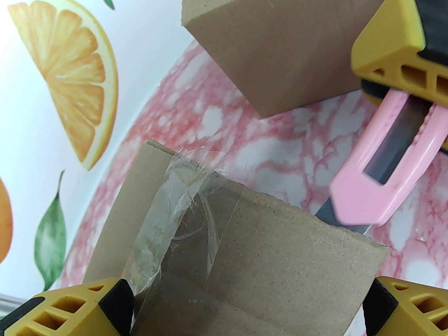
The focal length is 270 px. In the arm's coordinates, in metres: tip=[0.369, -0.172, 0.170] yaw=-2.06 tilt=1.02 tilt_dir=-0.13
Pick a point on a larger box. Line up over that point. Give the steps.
Larger box: at (284, 40)
Where the gripper would land: (232, 288)
Gap right in the picture ~ 0.019 m
Gap up in the picture ~ 0.189 m
Picture right, in the arm's axes = (cos(yaw), sin(yaw)) = (cos(-2.06), sin(-2.06)) = (-0.470, -0.883)
Picture up, in the arm's axes = (-sin(yaw), cos(yaw)) = (0.883, -0.470)
Move = gap right * picture right + gap up * picture up = 0.019 * (-0.470, -0.883) + 0.189 * (0.883, -0.470) = (0.158, -0.106) m
Target = tip + move = (0.369, -0.172) + (0.158, -0.106) = (0.527, -0.278) m
Distance to move = sqrt(0.158**2 + (-0.106)**2) = 0.190 m
Lined up already (within 0.02 m)? 0.190 >= 0.02, so no
